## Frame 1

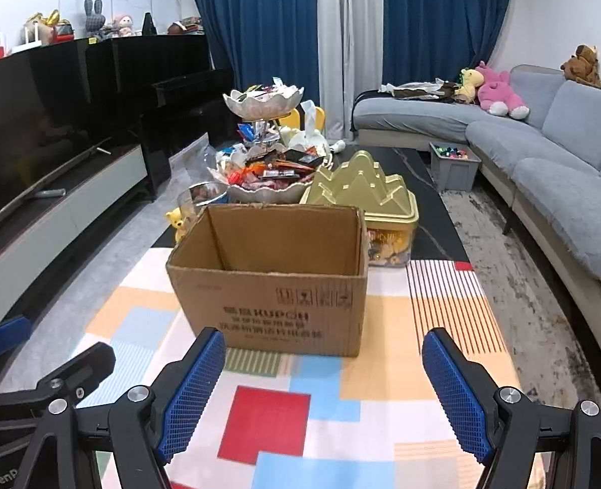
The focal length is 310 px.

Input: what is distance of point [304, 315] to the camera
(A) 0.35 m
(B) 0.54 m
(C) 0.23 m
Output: (A)
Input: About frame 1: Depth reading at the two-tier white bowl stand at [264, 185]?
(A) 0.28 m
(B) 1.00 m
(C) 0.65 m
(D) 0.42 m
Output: (C)
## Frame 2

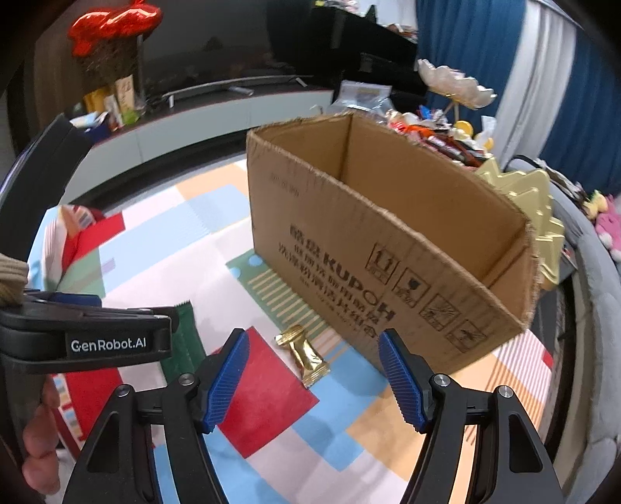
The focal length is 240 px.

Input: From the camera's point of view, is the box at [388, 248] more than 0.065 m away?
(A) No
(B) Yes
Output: (B)
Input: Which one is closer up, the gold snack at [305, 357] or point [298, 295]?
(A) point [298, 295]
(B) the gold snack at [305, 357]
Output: (B)
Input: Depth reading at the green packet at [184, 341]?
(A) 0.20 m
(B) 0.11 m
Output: (A)
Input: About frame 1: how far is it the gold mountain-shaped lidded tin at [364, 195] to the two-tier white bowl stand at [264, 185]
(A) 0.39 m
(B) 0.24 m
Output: (B)
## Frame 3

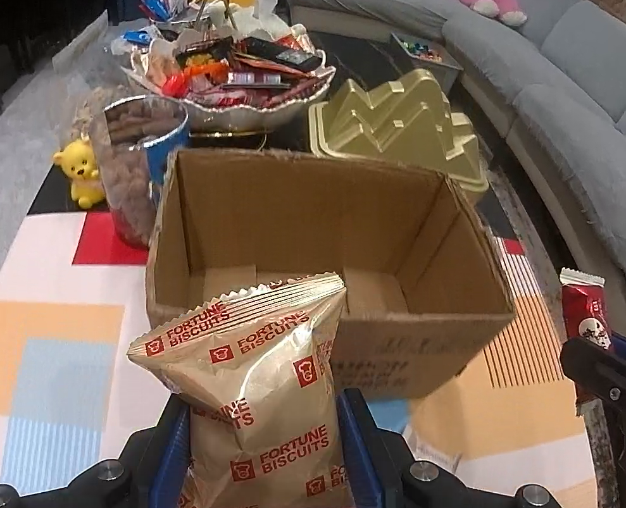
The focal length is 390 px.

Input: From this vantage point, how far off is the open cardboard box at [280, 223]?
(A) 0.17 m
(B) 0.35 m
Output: (B)
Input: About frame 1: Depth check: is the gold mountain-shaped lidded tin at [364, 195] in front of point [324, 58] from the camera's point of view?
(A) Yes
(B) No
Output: (A)
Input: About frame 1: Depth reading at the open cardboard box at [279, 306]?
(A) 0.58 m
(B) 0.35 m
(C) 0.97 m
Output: (B)
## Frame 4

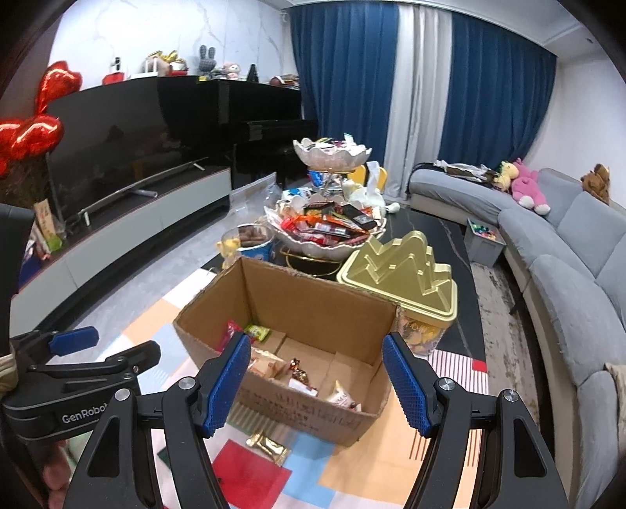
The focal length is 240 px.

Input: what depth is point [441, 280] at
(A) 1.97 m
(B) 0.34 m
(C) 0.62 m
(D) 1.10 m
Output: (B)
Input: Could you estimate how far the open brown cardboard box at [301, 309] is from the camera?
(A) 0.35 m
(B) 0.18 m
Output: (A)
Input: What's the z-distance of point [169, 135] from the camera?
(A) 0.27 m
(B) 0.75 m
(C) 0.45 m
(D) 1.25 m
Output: (D)
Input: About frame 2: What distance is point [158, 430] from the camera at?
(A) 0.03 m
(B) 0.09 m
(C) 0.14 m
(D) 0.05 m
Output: (C)
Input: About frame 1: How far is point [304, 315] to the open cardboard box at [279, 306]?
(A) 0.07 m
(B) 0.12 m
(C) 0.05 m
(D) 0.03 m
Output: (D)
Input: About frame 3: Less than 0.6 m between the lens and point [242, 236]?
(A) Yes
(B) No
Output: (A)
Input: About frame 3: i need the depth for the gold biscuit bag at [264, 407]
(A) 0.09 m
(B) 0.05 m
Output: (A)
